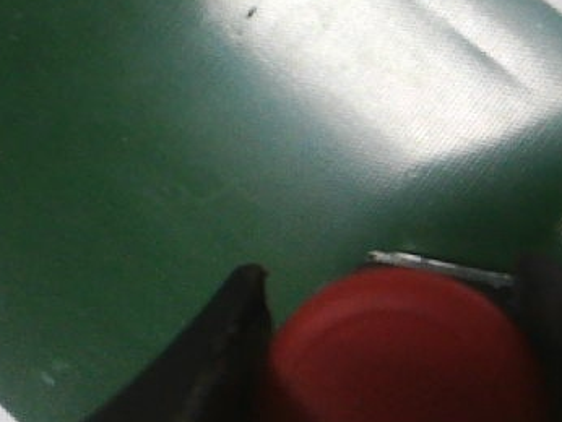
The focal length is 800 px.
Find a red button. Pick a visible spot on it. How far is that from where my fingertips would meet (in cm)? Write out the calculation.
Where the fingertips would meet: at (405, 325), depth: about 11.7 cm
Red button: at (402, 393), depth: about 9.9 cm
Forward = object depth - fingertip depth = 9.9 - 11.7 = -1.8 cm
Right of the fingertips: about -0.1 cm
Down from the fingertips: about 0.3 cm
Total distance = sqrt(forward^2 + right^2 + down^2) = sqrt((-1.8)^2 + (-0.1)^2 + 0.3^2) = 1.8 cm
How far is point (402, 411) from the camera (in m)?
0.098
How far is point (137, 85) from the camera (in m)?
0.189
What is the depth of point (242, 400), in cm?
9.2
